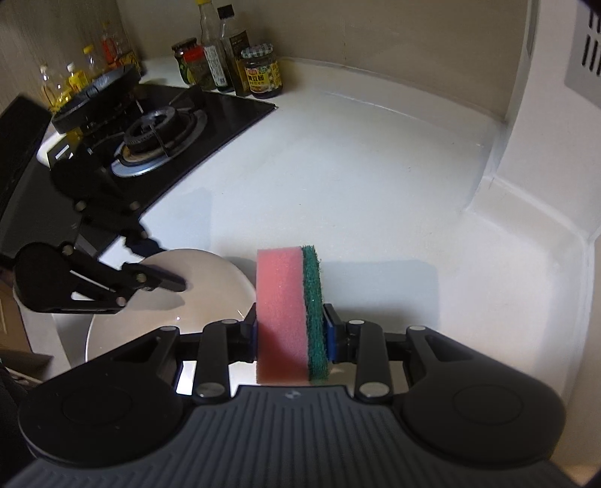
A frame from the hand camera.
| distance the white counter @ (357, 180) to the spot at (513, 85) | 258 mm |
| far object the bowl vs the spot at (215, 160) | the spot at (215, 160) |
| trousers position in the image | trousers not visible |
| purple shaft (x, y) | can't see any purple shaft |
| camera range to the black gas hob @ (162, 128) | 399 mm |
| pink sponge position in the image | (280, 312) |
